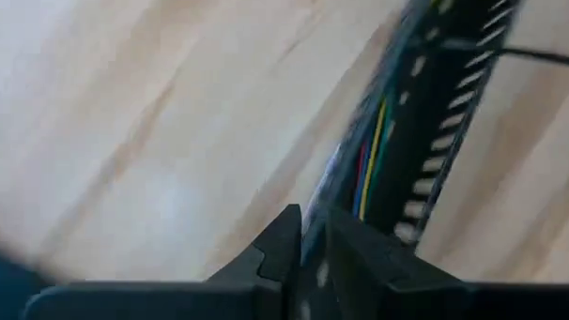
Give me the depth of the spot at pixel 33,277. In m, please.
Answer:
0.188 metres
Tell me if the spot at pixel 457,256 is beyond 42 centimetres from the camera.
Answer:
no
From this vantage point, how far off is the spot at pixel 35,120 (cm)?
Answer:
19.3 centimetres
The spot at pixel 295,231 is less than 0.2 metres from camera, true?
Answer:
yes
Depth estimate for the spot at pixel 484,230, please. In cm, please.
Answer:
21.0 centimetres
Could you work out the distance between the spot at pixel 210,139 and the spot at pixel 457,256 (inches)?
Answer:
7.4 inches
